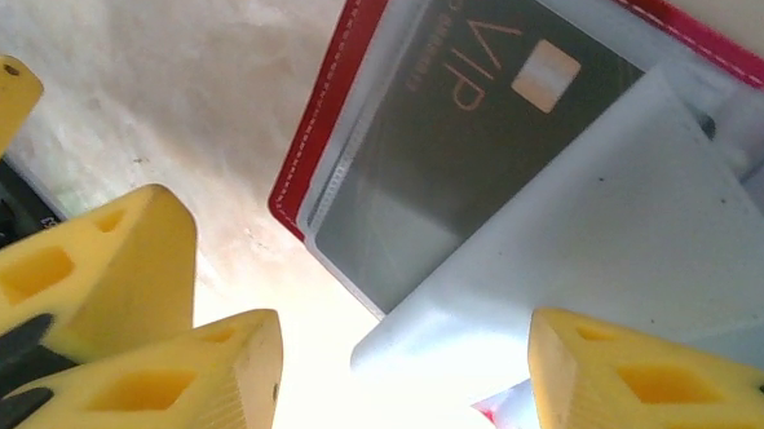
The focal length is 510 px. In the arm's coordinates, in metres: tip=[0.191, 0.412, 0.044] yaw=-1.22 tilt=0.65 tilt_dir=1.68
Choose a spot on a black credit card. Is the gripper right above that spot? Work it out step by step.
Black credit card: at (498, 83)
Going straight down, the gripper lands at: (441, 299)
Gap right in the image ≈ 0.005 m
Gap up in the image ≈ 0.043 m
Image right, in the arm's axes = (cos(yaw), sin(yaw)) = (cos(-1.22), sin(-1.22)) = (0.344, -0.939)
Image up, in the arm's axes = (-sin(yaw), cos(yaw)) = (0.939, 0.344)
Move = gap right × image right + gap up × image up = 0.005 × (0.344, -0.939) + 0.043 × (0.939, 0.344) = (0.042, 0.010) m
Goal = tip + move = (0.191, 0.412) + (0.042, 0.010) = (0.233, 0.422) m
Distance to move = √(0.042² + 0.010²) = 0.043 m
Lined up (within 0.02 m)? 0.043 ≥ 0.02, so no
